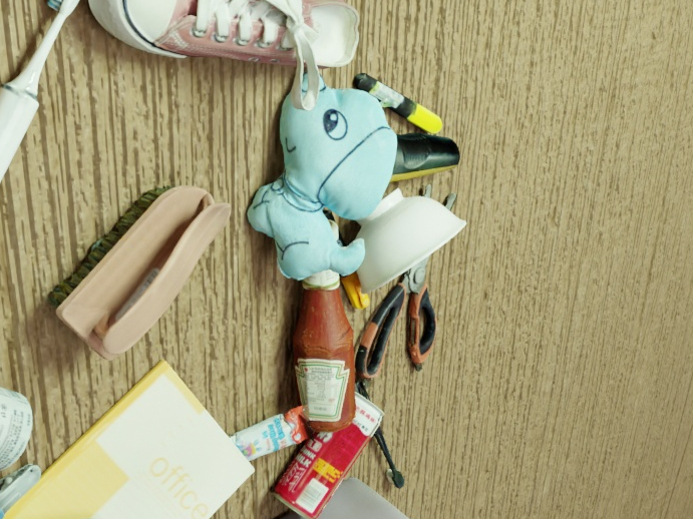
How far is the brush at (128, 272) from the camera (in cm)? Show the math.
Edges: (207, 192), (78, 336)
Real span across the line of sight ≈ 14.4 cm
Span in the image = √((207 − 78)² + (336 − 192)²) = 193 px
Focal length ≈ 920 px
Depth = focal length × real span / span in the image = 920 × 14.4 / 193 = 68.6 cm
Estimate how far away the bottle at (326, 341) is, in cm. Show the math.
Edges: (317, 272), (329, 432)
Real span across the line of sight ≈ 15.0 cm
Span in the image = √((329 − 317)² + (432 − 272)²) = 160 px
Depth = focal length × real span / span in the image = 920 × 15.0 / 160 = 86.2 cm
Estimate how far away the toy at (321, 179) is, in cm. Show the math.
Edges: (353, 89), (291, 279)
Real span across the line of sight ≈ 16.7 cm
Span in the image = √((353 − 291)² + (279 − 89)²) = 200 px
Depth = focal length × real span / span in the image = 920 × 16.7 / 200 = 76.8 cm
